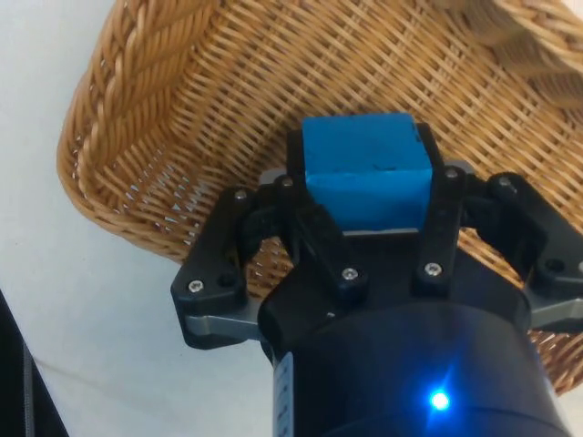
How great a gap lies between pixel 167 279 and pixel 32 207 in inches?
3.76

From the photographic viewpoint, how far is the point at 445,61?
25.7 cm

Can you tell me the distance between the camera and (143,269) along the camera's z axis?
14.74 inches

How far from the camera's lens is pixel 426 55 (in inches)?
10.08

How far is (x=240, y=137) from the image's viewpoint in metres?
0.288

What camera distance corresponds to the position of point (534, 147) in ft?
0.922

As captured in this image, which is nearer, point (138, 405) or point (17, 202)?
point (17, 202)

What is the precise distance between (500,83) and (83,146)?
0.192 meters

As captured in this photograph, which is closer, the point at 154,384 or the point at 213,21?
the point at 213,21

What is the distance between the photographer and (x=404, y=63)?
0.853 feet

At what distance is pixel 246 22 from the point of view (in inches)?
9.97

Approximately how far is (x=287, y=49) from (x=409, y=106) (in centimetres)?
6.6

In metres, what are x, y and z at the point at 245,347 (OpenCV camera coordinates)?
(-0.036, 0.090, 0.418)

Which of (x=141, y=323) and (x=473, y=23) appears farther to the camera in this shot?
(x=141, y=323)

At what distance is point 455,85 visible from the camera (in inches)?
10.40

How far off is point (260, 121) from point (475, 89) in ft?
0.347

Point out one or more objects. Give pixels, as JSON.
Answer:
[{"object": "cube", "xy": [363, 173]}]

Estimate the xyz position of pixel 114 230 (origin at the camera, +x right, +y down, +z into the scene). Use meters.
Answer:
(-0.085, 0.001, 0.263)
